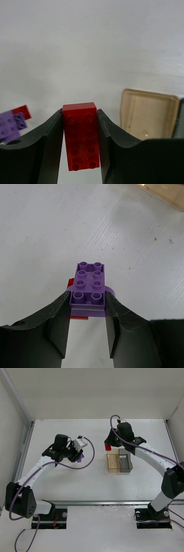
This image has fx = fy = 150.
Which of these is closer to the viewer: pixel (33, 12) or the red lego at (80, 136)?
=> red lego at (80, 136)
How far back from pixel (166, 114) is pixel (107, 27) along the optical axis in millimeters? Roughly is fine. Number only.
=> 48
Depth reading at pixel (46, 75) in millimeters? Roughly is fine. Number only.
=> 398
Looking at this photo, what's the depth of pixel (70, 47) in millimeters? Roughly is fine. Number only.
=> 365
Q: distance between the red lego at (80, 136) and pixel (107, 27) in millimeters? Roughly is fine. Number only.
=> 263
